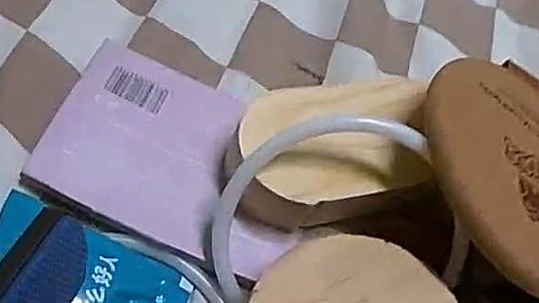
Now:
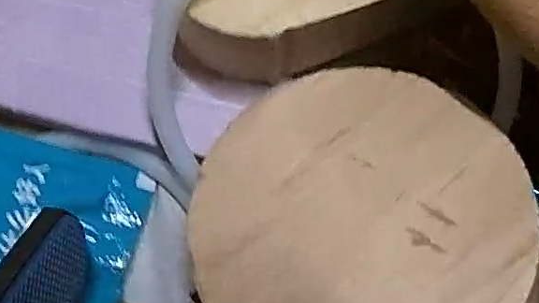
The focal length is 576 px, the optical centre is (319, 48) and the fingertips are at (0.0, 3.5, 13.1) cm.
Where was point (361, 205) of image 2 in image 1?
out of view
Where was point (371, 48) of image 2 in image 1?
[363, 217]
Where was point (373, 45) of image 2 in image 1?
[365, 216]
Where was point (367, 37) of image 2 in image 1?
[362, 210]
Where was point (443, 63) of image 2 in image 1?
[410, 236]
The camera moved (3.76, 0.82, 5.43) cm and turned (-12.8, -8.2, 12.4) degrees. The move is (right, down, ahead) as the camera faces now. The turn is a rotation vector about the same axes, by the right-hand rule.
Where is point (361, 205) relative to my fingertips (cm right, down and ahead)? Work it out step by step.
Same point in image 1: out of view, so can't triangulate
Depth: about 10.2 cm
Right of the camera = (x - centre x) * depth / focal length = (361 - 319) * 10.2 / 576 = 0.7 cm
Down from the camera = (y - centre y) * depth / focal length = (205 - 48) * 10.2 / 576 = 2.8 cm
From the fingertips = (right, down, depth) - fingertips = (0.7, 2.8, 10.2) - (0.0, 3.5, 13.1) = (0.7, -0.7, -2.9) cm
Between the fingers? maybe
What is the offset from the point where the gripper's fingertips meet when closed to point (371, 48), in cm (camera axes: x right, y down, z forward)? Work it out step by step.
Same point in image 1: (363, 217)
Lens distortion: small
With the camera's turn undone = (363, 217) rotated by (12.8, 8.2, -12.4) degrees = (465, 65)
Disparity in x = 465 - 371 = 94 px
Pixels from centre = 465 - 319 = 146 px
Depth = (focal length * move right - pixels from centre * move ahead) / disparity = (576 * 3.76 - 146 * 5.43) / 94 = (2165.76 - 792.78) / 94 = 1372.98 / 94 = 14.6 cm
Right of the camera = (x - centre x) * depth / focal length = (371 - 319) * 14.6 / 576 = 1.3 cm
Down from the camera = (y - centre y) * depth / focal length = (48 - 48) * 14.6 / 576 = 0.0 cm
From the fingertips = (right, down, depth) - fingertips = (1.3, 0.0, 14.6) - (0.0, 3.5, 13.1) = (1.3, -3.5, 1.5) cm
Between the fingers? no
